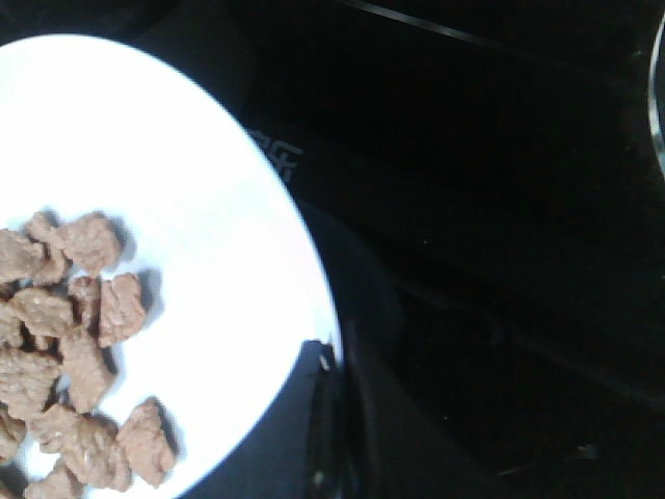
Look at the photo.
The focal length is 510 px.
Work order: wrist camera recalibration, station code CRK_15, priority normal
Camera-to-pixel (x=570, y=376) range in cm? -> 17.2
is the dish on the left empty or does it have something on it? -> It has a number of chunks of food on it.
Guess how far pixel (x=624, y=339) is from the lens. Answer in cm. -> 17.0
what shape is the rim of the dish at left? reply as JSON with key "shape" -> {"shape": "round"}
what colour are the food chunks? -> The chunks are brown.
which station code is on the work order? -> CRK_15
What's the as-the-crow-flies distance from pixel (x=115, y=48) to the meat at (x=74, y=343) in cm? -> 8.2
